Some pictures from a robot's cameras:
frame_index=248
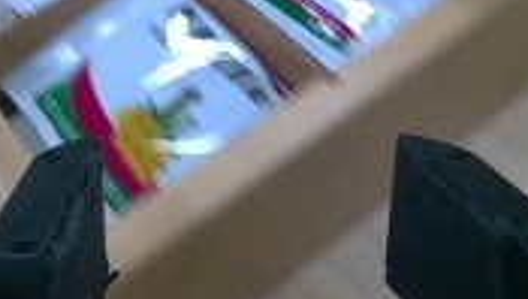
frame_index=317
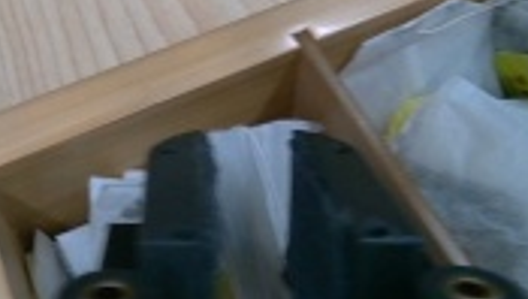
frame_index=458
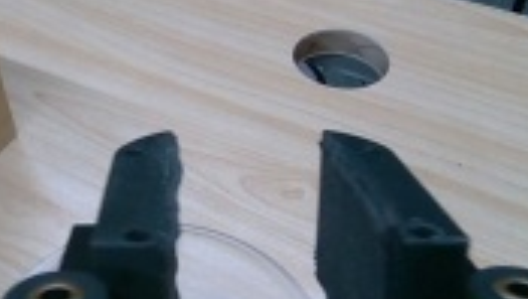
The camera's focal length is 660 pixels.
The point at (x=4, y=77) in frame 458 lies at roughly 32 cm from the camera.
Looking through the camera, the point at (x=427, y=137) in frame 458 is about 31 cm away.
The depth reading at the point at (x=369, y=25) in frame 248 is 18 cm.
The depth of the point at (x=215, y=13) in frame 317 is 23 cm.
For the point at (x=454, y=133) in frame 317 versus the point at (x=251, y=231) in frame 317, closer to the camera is the point at (x=251, y=231) in frame 317.
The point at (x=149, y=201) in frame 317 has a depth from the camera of 8 cm.
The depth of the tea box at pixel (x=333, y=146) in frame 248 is 16 cm.
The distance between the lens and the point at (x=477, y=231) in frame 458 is 28 cm.
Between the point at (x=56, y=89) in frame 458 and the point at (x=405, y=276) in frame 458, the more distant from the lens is the point at (x=56, y=89) in frame 458.
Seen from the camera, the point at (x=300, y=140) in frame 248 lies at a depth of 15 cm.
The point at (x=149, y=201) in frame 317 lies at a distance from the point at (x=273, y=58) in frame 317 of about 5 cm.
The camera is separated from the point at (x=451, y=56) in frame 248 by 17 cm.
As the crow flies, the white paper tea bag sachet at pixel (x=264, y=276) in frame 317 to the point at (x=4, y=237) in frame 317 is 5 cm.
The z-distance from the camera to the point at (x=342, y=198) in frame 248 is 19 cm.
